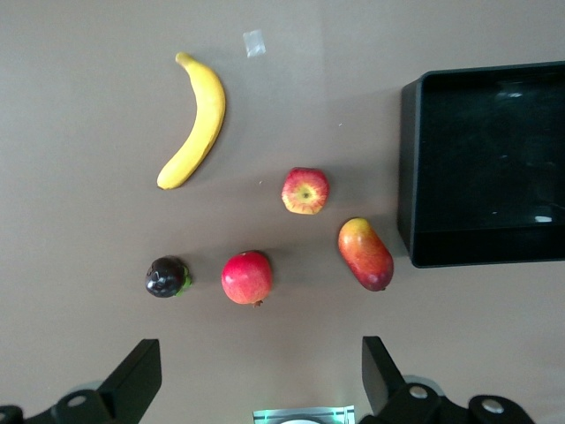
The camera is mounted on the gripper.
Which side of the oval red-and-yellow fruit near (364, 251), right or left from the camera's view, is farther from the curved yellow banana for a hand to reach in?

right

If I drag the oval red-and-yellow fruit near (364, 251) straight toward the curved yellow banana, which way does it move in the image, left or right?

left

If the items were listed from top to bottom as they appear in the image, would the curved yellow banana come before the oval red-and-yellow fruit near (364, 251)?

yes

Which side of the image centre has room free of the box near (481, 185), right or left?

left

